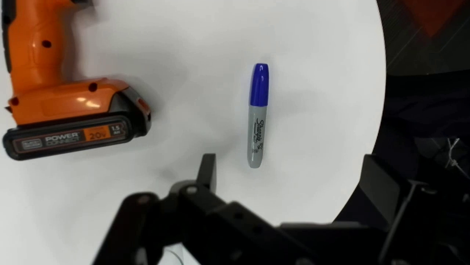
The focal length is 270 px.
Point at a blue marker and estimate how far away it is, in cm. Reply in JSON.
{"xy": [260, 83], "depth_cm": 31.2}
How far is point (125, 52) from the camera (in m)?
0.286
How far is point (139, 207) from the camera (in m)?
0.102
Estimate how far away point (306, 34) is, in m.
0.321
